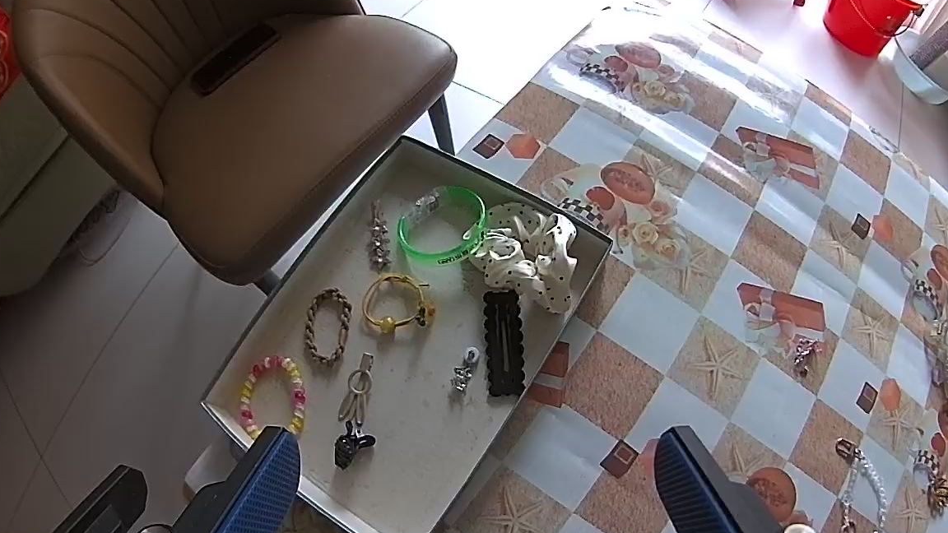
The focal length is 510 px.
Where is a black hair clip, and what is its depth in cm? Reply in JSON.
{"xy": [503, 342], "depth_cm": 38.9}
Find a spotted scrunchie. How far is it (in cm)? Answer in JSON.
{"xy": [530, 260], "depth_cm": 40.8}
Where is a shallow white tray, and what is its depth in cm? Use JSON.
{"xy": [422, 437], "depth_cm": 37.3}
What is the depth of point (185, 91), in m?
0.715
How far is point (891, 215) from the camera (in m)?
0.404
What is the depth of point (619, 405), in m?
0.374
